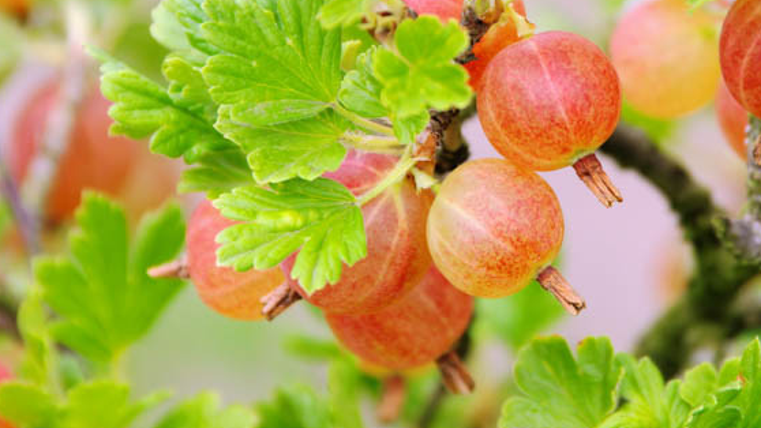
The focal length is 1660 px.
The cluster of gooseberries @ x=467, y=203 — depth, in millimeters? 207
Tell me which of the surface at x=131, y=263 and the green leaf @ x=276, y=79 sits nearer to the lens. green leaf @ x=276, y=79
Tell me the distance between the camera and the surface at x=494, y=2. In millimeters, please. 210
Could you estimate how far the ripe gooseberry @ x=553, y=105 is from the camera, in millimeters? 202
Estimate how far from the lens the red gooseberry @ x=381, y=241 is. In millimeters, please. 215
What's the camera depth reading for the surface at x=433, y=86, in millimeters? 196
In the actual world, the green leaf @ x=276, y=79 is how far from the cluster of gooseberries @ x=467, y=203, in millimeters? 28
